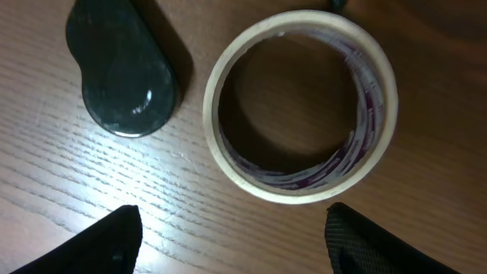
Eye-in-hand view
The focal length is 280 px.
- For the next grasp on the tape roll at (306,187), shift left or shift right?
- The answer is right.
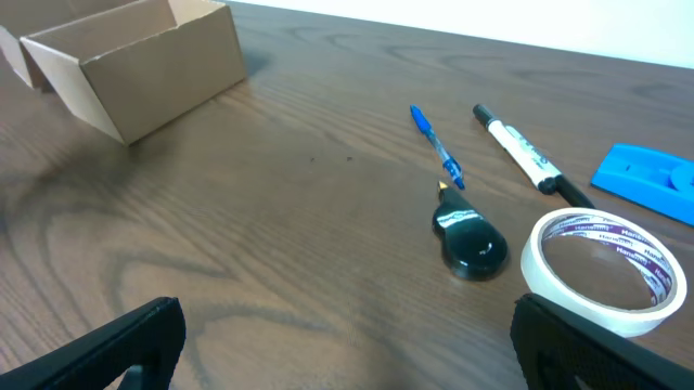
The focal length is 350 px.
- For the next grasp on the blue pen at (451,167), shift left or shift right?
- The answer is right.
